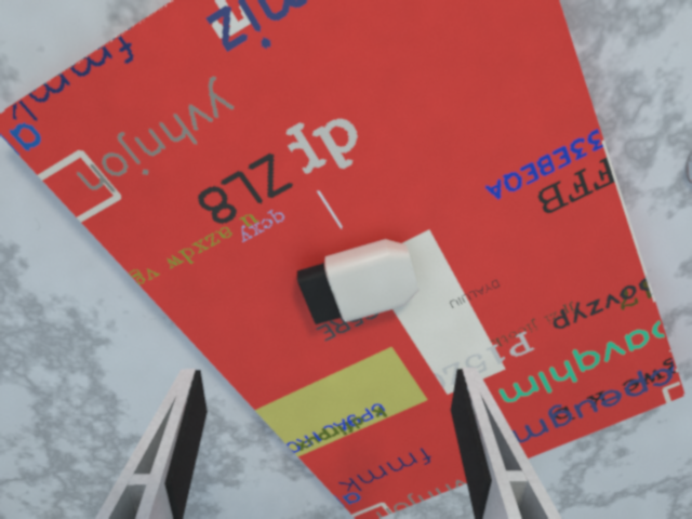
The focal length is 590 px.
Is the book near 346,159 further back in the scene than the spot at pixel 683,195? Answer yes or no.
no
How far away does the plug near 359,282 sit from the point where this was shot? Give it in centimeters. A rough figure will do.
19cm from the camera.
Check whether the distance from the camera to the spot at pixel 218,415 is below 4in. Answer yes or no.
no
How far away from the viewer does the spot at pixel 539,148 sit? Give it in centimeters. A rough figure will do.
Its depth is about 18cm.
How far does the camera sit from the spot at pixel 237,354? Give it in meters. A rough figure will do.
It's about 0.21m away.
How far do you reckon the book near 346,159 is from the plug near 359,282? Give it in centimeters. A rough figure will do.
About 4cm.
